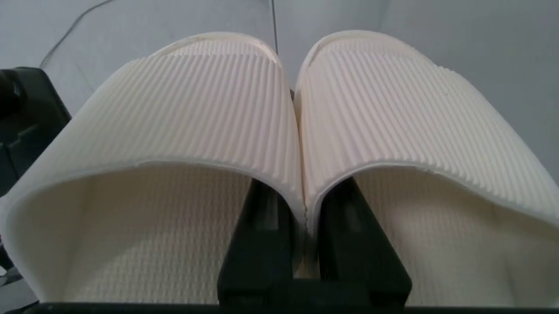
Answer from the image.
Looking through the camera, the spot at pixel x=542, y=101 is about 39 centimetres away.
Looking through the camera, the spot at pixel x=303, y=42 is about 53 centimetres away.
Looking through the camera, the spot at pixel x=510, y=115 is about 40 centimetres away.
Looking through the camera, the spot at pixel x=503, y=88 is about 40 centimetres away.
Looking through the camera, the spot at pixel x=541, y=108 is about 39 centimetres away.
